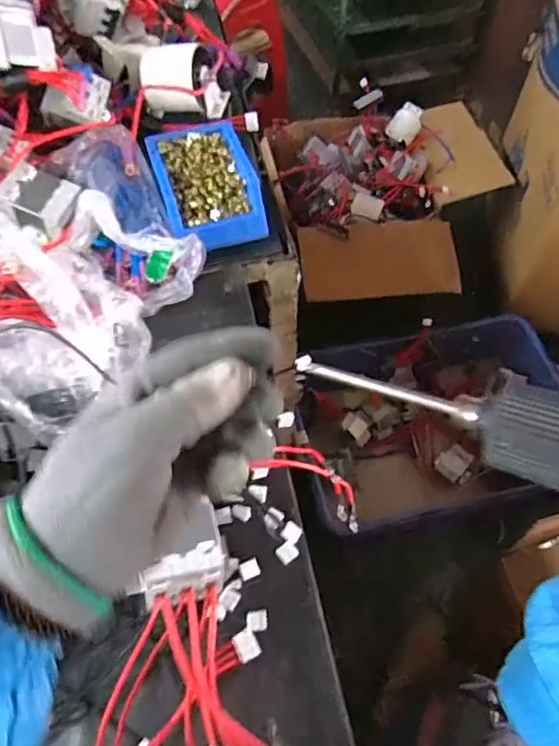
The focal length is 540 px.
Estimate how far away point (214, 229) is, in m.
0.60
